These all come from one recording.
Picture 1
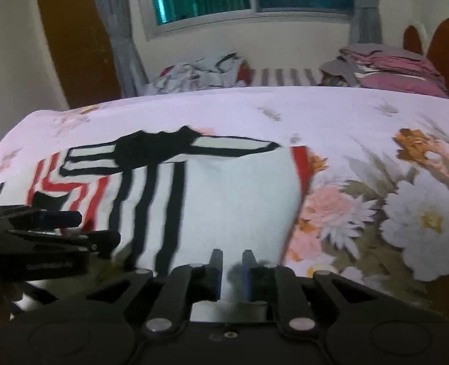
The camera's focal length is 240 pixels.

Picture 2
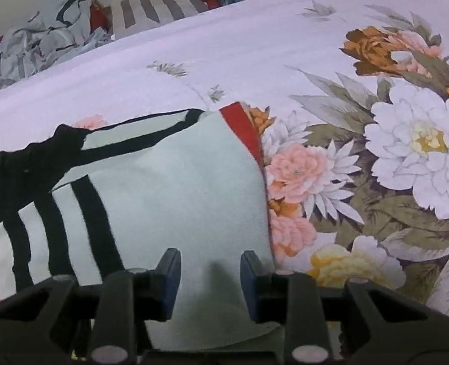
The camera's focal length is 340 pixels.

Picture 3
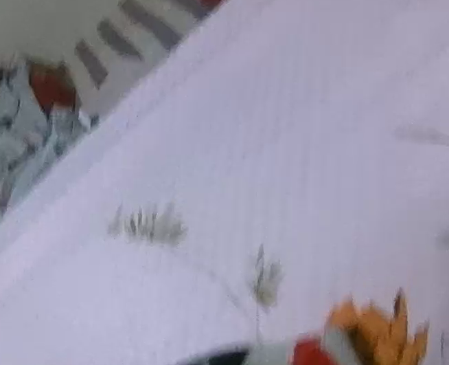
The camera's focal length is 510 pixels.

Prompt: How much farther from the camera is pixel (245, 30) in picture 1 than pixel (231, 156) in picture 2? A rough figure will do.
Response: 125 centimeters.

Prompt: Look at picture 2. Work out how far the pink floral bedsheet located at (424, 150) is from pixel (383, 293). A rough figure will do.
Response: 21 centimeters.

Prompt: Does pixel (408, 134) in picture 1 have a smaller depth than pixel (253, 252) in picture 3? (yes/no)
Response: No.

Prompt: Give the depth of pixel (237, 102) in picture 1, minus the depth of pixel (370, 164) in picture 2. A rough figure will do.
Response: 20 centimeters.

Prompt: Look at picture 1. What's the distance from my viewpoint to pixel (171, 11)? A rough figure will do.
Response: 155 centimeters.

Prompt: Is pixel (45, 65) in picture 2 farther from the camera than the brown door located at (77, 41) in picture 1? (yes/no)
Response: No.

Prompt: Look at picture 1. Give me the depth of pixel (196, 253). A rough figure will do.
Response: 20 centimeters.

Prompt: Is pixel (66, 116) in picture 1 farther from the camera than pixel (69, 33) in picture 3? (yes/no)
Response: No.

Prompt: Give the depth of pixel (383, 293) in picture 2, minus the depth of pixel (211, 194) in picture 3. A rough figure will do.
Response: -17 centimeters.

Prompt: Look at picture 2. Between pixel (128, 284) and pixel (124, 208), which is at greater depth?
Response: Pixel (124, 208).

